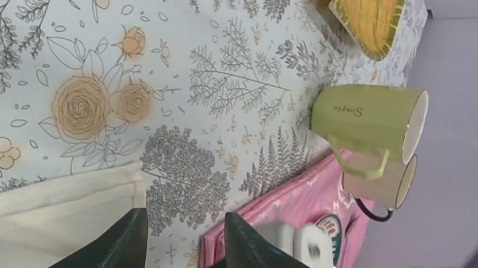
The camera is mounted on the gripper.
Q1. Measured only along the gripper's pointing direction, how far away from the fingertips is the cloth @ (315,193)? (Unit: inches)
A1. Approx. 9 inches.

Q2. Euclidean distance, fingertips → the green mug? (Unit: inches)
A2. Approx. 13 inches.

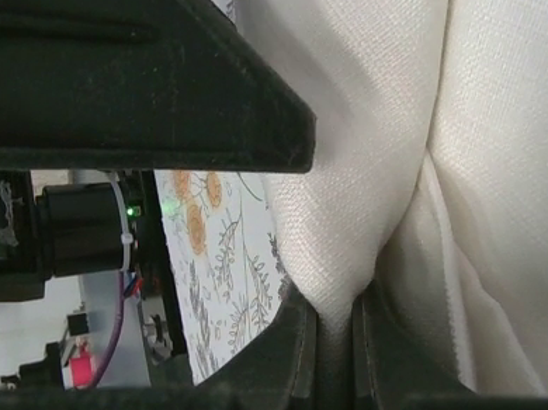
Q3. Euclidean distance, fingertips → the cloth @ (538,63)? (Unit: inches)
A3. Approx. 3 inches.

